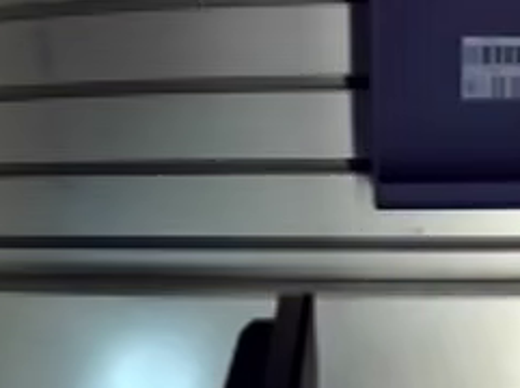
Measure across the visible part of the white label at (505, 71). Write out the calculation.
Physical size: about 3.5 cm
Opposite edges: (505, 37), (505, 100)
Size in the image = 100 - 37 = 63 px
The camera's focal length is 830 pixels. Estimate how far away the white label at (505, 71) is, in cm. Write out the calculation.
Depth = focal length * physical size / size in the image = 830 * 3.5 / 63 = 46.1 cm
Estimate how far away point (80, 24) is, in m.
0.451
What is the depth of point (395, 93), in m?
0.459
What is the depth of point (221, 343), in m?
0.519
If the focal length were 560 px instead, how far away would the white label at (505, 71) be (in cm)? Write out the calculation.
Depth = focal length * physical size / size in the image = 560 * 3.5 / 63 = 31.1 cm
